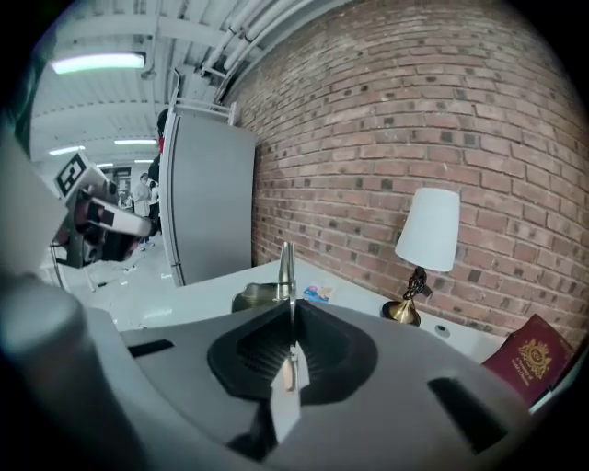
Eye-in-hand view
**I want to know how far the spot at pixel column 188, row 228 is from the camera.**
From where the picture was taken, the spot at pixel column 188, row 228 is about 657 millimeters away.

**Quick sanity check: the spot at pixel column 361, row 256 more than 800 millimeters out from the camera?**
Nope.

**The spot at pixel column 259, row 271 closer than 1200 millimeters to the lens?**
Yep.

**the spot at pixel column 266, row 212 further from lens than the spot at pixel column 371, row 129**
Yep.

